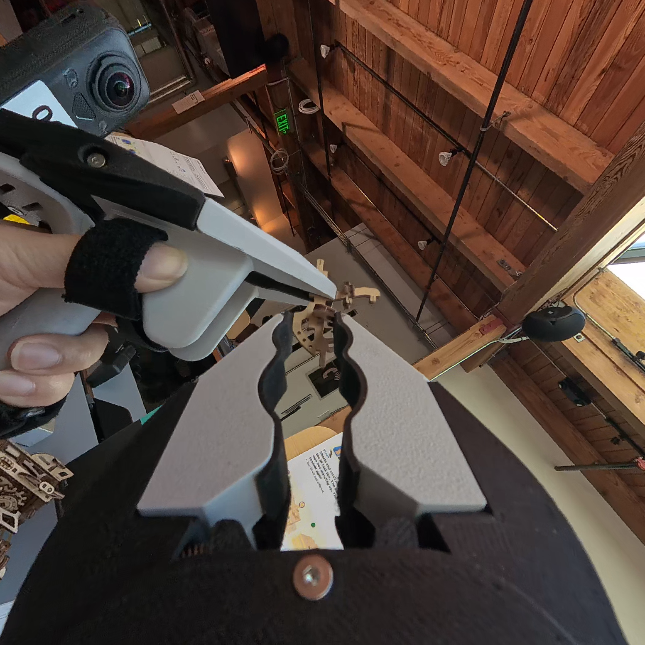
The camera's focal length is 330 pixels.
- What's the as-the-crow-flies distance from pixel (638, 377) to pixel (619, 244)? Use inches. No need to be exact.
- Approximately 47 in.
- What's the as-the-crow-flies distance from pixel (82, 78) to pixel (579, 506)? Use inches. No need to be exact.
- Approximately 189 in.
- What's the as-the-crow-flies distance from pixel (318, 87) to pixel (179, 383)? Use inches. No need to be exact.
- Approximately 149 in.
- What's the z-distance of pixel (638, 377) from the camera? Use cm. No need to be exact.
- About 273 cm.
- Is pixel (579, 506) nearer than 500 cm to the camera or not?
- Yes
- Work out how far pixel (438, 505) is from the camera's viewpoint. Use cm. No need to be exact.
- Close to 6 cm.
